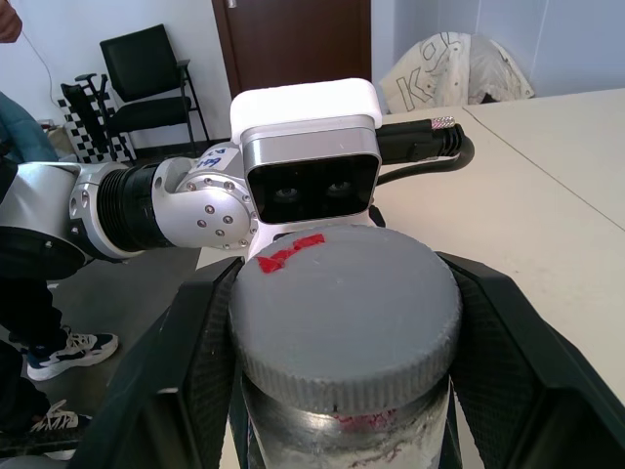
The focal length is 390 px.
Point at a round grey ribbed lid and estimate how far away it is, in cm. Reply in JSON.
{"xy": [346, 331], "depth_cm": 7.1}
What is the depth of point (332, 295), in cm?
7.8
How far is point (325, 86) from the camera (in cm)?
11.8
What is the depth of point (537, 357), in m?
0.060
